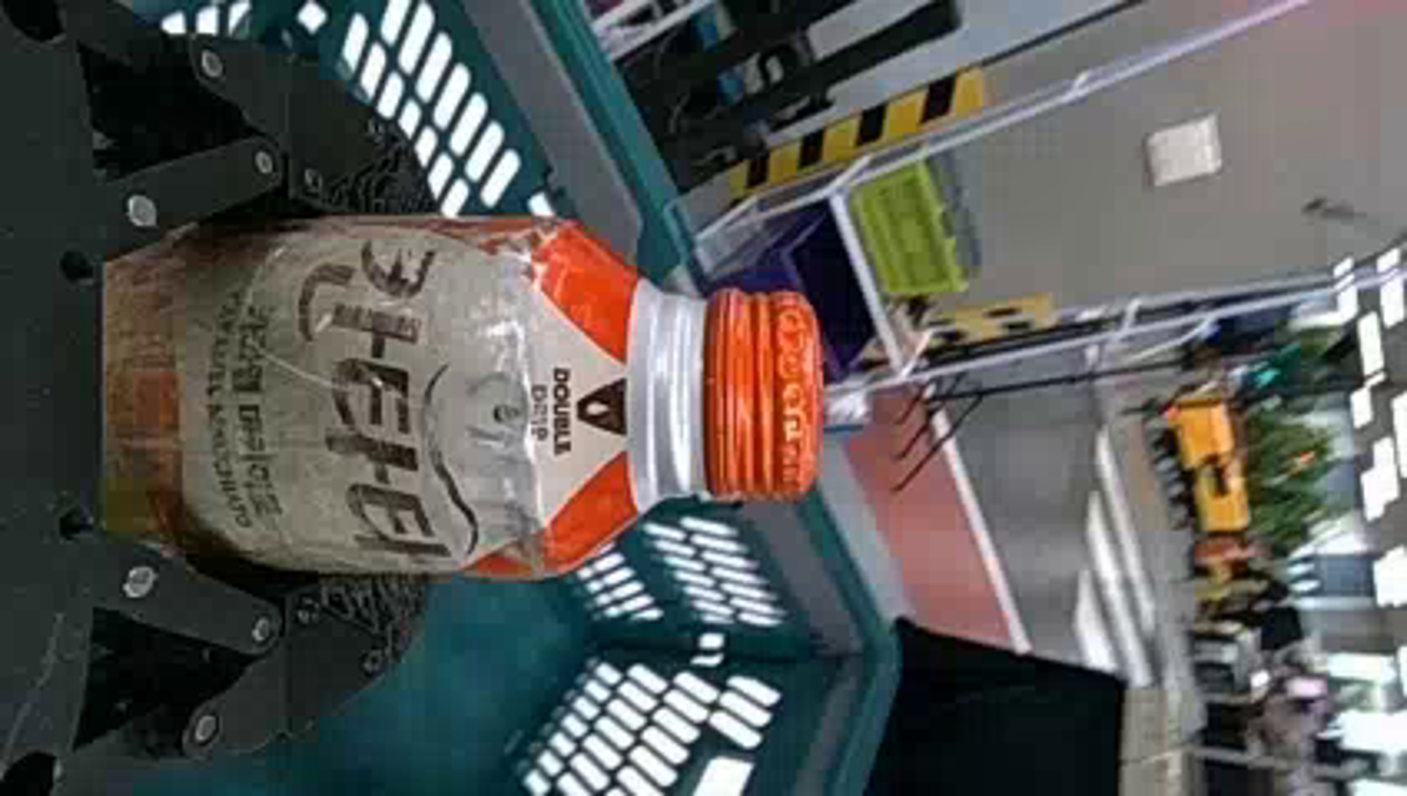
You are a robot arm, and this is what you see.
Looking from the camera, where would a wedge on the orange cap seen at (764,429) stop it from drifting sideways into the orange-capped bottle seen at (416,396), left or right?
left
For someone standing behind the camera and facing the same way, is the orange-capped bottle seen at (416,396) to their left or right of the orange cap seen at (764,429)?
left
